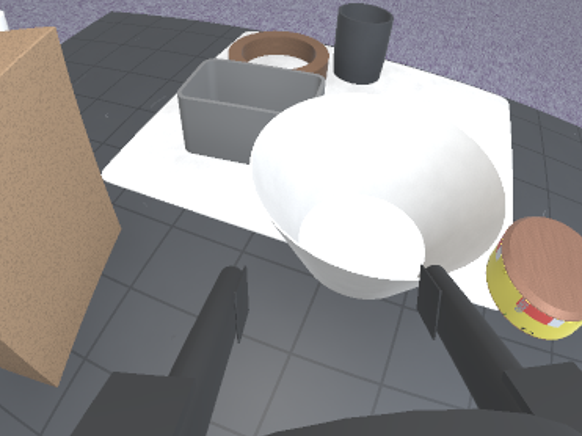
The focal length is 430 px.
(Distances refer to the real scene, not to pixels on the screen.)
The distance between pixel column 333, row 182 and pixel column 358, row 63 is 0.16m.
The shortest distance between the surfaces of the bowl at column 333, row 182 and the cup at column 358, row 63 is 0.13m.
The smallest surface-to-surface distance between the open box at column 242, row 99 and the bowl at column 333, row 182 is 0.01m.
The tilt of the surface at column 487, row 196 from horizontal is 67°.
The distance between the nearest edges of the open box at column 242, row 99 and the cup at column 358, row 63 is 0.09m.
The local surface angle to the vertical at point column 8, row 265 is 0°.
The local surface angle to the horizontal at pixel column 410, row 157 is 67°.
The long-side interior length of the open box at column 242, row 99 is 0.10m.
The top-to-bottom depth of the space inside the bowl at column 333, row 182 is 0.07m.
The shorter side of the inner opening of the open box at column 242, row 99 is 0.06m.
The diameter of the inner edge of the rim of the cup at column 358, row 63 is 0.05m.
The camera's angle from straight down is 40°.
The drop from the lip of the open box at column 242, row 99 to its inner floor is 0.05m.
